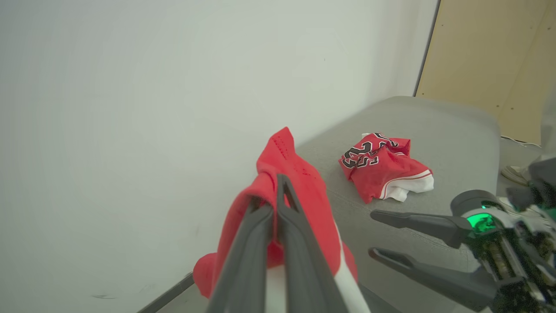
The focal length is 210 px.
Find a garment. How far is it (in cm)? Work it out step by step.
Pixel: (387, 175)
Opposite edges: (363, 138), (405, 198)
Size in the image = √((405 − 363)² + (198 − 138)²) = 73 px
Physical size ≈ 16.2 cm
Depth = focal length × physical size / size in the image = 210 × 16.2 / 73 = 46.6 cm
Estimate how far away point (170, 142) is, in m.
0.472
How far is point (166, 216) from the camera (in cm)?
52.6
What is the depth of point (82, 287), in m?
0.432
